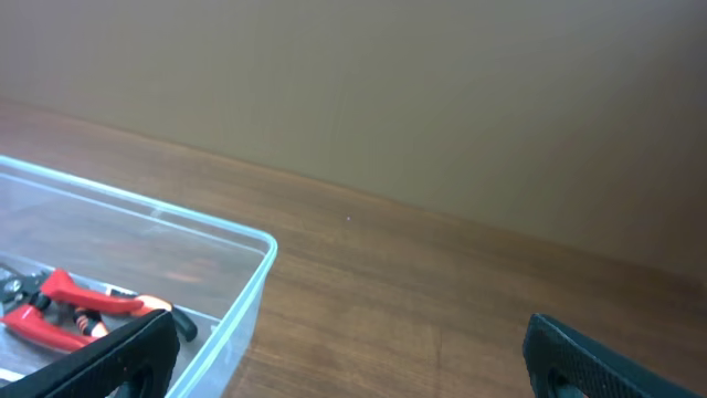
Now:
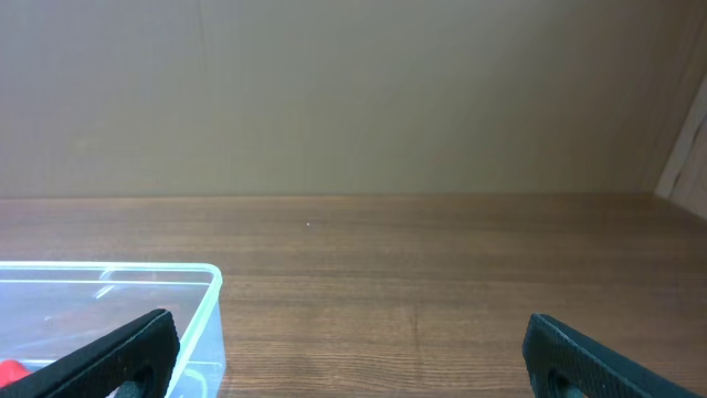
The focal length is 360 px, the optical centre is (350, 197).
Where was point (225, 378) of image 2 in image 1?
[250, 346]
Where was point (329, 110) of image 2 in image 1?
[397, 113]
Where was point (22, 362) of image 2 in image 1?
[70, 275]
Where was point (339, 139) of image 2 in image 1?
[398, 144]
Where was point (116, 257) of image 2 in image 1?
[165, 199]
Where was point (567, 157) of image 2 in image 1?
[621, 222]
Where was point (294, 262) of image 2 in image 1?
[329, 252]
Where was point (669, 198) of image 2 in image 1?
out of view
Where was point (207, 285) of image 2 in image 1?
[261, 254]
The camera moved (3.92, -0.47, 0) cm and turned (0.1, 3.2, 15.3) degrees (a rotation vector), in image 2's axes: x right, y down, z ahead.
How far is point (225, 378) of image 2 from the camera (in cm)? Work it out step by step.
Same point in image 1: (250, 346)
Lens distortion: small
With the camera's turn undone = (250, 346) rotated by (-0.1, -3.2, -15.3) degrees = (272, 373)
Disparity in x = 272 − 225 = 47 px
Pixels from centre = 272 − 350 = -78 px
Depth = (focal length × move right − pixels from centre × move ahead) ÷ disparity = (360 × 3.92 − (-78) × 0) ÷ 47 = (1411.2 − 0) ÷ 47 = 1411.2 ÷ 47 = 30.0 cm
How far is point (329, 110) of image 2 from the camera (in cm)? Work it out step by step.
Same point in image 1: (397, 113)
Lens distortion: small
With the camera's turn undone = (397, 113) rotated by (-0.1, -3.2, -15.3) degrees = (353, 107)
Disparity in x = 353 − 329 = 24 px
Pixels from centre = 353 − 350 = 3 px
Depth = (focal length × move right − pixels from centre × move ahead) ÷ disparity = (360 × 3.92 − 3 × 0) ÷ 24 = (1411.2 − 0) ÷ 24 = 1411.2 ÷ 24 = 58.8 cm
